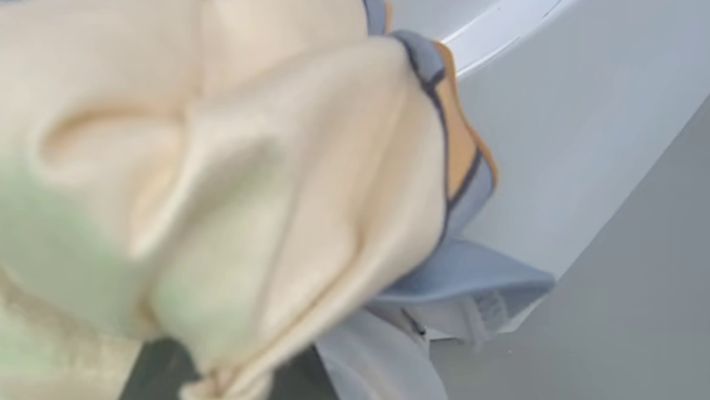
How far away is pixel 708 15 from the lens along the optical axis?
0.934 feet

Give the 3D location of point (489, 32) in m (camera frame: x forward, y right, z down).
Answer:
(0.267, 0.055, -0.069)

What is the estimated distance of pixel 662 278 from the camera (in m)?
0.596

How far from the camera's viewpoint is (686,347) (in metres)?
0.548

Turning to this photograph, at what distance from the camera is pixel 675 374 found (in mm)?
527

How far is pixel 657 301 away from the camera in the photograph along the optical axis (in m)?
0.575

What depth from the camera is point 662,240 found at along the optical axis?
2.062ft

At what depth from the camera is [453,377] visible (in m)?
0.477

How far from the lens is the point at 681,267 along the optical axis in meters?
0.610

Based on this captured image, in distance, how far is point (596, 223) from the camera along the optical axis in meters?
0.401
